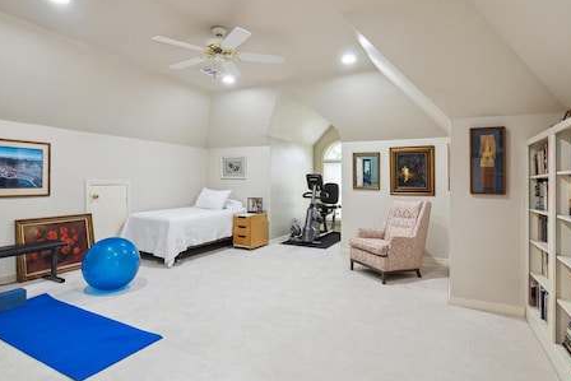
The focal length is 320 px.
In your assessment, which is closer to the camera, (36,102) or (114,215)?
(36,102)

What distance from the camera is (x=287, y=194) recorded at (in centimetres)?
732

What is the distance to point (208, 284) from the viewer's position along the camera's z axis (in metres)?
4.05

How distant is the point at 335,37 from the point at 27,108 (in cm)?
407

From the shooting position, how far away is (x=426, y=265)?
523cm

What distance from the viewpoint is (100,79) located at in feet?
14.8

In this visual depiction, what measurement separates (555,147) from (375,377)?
2.15 m

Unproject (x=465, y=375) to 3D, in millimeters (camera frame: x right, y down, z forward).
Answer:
(1231, 1259, 2220)

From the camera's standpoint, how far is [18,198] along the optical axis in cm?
420

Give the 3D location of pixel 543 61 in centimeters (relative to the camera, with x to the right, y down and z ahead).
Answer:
(201, -101, 249)

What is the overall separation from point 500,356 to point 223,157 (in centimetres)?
588

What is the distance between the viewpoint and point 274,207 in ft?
22.3

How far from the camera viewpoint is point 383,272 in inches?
164

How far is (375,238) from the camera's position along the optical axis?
488cm

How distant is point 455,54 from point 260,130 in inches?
157

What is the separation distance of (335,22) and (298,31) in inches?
17.1

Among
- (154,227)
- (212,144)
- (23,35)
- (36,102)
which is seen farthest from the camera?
(212,144)

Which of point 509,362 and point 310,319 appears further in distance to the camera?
point 310,319

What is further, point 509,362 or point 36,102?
point 36,102

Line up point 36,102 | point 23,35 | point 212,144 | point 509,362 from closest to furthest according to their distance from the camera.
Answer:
point 509,362 → point 23,35 → point 36,102 → point 212,144

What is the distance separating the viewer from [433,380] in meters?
2.16

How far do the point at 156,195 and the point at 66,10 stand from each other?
356 cm

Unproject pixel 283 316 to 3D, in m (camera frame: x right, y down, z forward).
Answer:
(-0.02, 1.22, 3.13)
